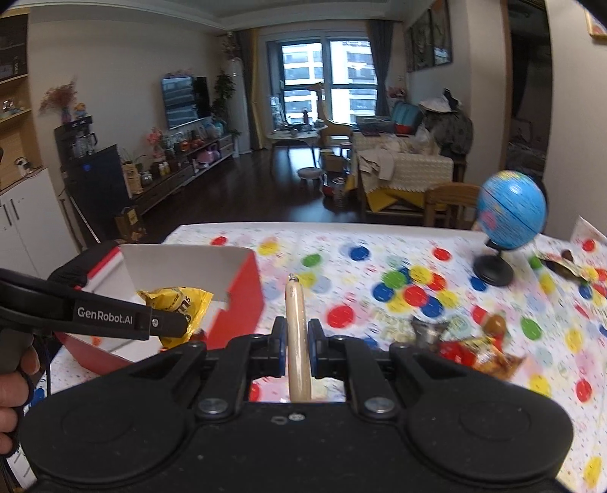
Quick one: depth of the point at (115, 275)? Approximately 44 cm.
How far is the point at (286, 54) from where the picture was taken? Approximately 399 cm.
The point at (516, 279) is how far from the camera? Approximately 44 cm.
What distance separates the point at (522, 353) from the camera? Approximately 31 cm.
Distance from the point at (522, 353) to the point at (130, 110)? Approximately 340 cm.
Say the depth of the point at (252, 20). Approximately 322 cm.
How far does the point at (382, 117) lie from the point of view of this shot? Approximately 397 cm.
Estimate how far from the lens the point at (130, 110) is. Approximately 233 cm.
